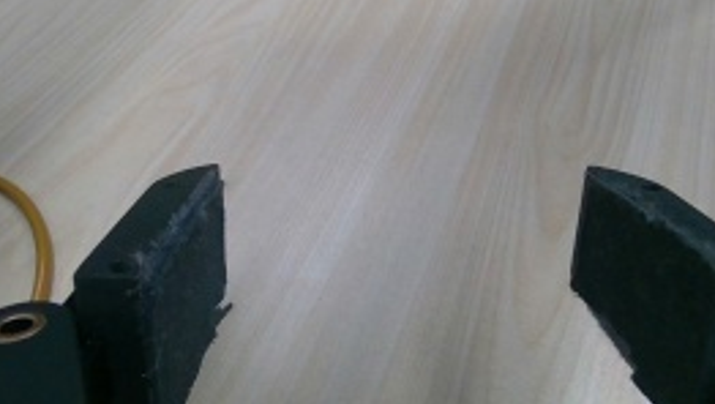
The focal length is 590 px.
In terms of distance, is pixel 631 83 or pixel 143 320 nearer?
pixel 143 320

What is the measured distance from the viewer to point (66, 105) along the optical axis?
0.279 m

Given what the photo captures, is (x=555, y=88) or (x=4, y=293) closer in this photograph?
(x=4, y=293)

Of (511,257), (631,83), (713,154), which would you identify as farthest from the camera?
(631,83)

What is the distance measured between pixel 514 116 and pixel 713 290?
0.183 metres

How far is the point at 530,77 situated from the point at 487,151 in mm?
50

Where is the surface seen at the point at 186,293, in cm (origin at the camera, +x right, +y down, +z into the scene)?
(-2.4, 1.3, 8.4)

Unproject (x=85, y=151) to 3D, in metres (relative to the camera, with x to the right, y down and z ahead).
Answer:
(-0.119, -0.022, 0.257)

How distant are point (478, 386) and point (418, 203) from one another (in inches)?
2.80

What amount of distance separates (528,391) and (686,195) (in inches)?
3.87

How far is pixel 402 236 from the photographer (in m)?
0.215

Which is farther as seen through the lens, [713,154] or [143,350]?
[713,154]

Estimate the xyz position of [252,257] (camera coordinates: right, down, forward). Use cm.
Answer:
(-3.8, 2.0, 21.5)

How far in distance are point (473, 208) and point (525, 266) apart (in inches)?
1.15

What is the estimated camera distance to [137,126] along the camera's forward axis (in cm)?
26.4

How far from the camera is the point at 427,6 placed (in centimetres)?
30.4

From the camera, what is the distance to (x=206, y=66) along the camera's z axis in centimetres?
28.8

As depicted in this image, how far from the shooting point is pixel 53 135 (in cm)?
26.6

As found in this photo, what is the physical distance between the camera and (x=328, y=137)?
0.250 m

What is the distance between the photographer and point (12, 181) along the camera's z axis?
25.0 centimetres

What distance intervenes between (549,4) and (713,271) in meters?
0.255

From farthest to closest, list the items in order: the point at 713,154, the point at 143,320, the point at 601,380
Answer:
the point at 713,154, the point at 601,380, the point at 143,320

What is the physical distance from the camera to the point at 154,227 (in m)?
0.080
